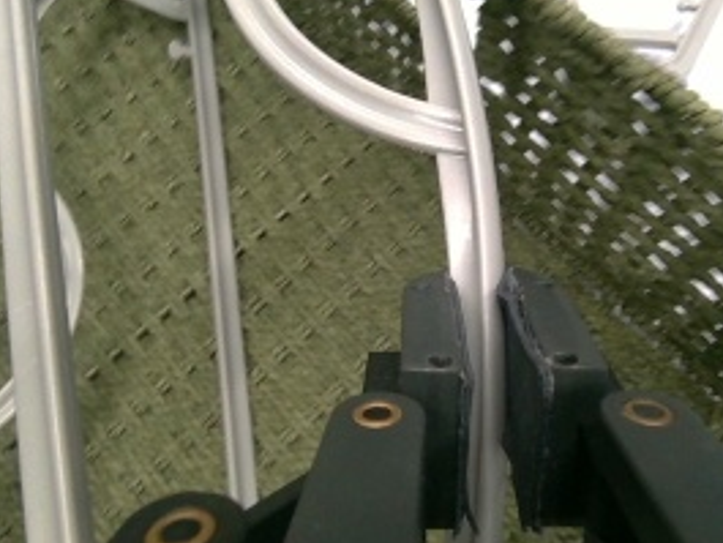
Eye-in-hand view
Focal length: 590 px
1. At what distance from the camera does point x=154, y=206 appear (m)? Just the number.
0.271
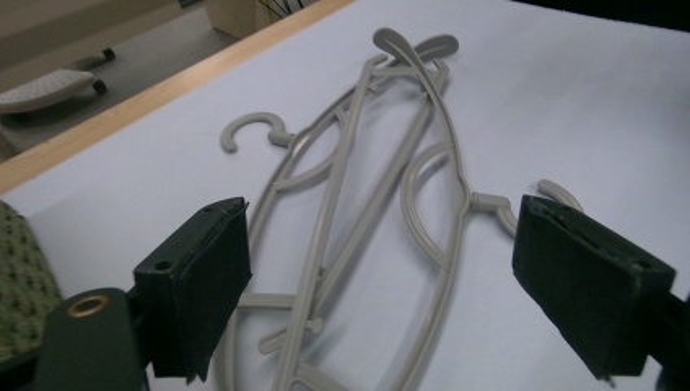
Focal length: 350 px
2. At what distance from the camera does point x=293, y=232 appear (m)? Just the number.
0.272
